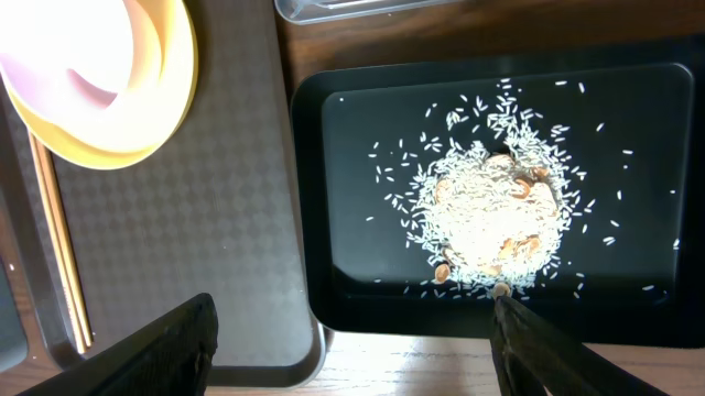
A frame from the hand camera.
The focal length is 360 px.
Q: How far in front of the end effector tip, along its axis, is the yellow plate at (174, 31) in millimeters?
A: Around 236 millimeters
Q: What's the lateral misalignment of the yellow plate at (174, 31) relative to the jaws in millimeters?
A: Left by 140 millimeters
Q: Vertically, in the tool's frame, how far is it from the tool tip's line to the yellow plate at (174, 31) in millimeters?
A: Up by 74 millimeters
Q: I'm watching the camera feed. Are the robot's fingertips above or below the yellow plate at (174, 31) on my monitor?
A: Below
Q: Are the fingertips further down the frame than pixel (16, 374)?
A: No
